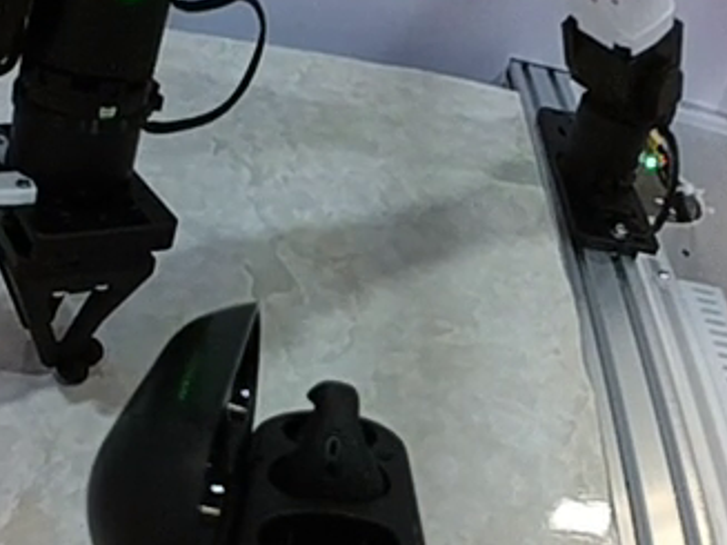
What is the distance between the camera and the surface at (283, 499)?
0.09m

What is the distance between the camera and the surface at (296, 210)?
0.50m

What is the distance between the camera and the surface at (621, 403)?
0.41m

What is the distance between the camera and the surface at (510, 141)?
0.63m

What is the distance between the camera and the surface at (107, 234)?
0.29m

What is the distance between the camera and the surface at (123, 112)?
0.29m

